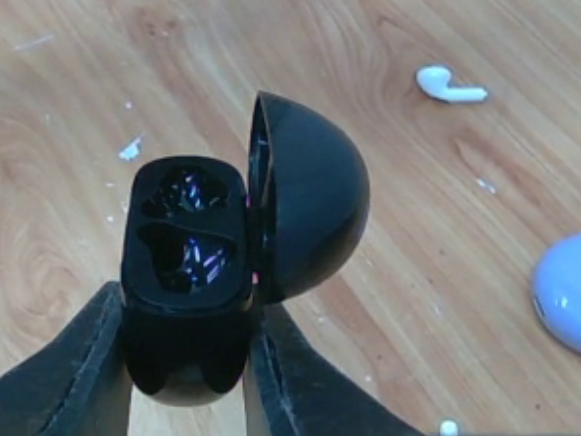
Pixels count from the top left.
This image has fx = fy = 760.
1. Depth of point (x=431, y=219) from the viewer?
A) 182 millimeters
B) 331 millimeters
B)
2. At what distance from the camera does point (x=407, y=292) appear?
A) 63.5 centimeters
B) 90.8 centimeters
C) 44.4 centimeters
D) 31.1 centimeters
D)
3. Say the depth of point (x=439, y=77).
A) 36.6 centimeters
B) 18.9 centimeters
A)
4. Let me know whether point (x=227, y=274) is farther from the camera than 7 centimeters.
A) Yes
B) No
A)
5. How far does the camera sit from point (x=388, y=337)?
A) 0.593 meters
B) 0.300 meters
B)
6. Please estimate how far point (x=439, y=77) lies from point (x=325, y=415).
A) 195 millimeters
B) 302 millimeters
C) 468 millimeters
B)
